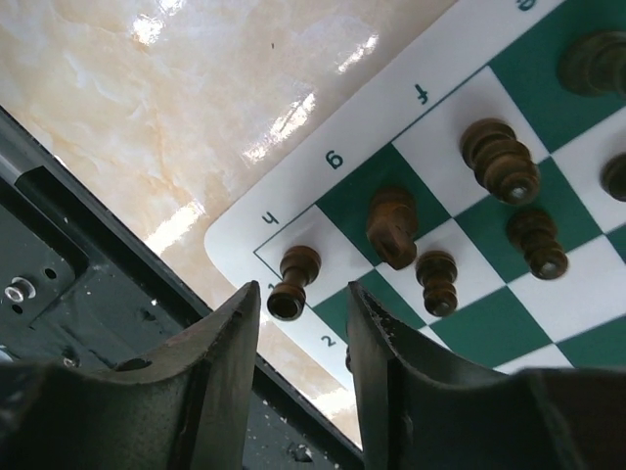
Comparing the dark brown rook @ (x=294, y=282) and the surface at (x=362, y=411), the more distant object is the dark brown rook @ (x=294, y=282).
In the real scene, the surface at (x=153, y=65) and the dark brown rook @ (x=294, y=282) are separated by 9.5 cm, point to point.
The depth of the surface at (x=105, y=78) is 14.4 cm.
